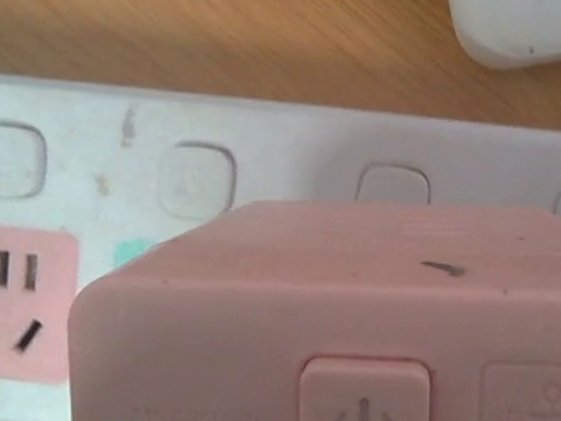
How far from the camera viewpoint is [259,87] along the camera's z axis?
6.74 inches

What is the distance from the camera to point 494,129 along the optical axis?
0.14 metres

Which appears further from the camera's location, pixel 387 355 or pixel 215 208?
pixel 215 208

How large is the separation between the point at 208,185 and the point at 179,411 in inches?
3.21

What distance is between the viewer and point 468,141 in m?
0.14

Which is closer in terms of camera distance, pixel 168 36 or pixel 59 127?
pixel 59 127

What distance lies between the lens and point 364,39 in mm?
166

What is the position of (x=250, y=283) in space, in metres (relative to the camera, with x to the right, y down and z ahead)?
(-0.003, 0.007, 0.066)

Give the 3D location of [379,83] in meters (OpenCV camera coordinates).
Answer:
(0.025, -0.032, 0.166)

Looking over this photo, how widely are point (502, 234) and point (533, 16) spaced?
7.0 centimetres

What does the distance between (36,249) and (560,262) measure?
4.55 inches

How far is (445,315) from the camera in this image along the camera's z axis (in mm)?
61

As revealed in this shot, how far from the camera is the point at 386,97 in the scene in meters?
0.17

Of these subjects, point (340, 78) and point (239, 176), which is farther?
point (340, 78)

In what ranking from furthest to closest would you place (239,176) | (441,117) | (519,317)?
(441,117) → (239,176) → (519,317)

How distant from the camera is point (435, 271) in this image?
6.9 cm

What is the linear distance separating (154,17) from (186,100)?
41mm

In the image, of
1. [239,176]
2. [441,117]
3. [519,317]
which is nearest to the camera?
[519,317]

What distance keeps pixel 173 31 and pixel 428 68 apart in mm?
66

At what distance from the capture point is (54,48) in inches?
7.07

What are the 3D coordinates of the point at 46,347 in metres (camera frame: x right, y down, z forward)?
(-0.051, 0.030, 0.153)

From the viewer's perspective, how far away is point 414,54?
0.16m

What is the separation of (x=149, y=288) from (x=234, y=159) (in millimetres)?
78
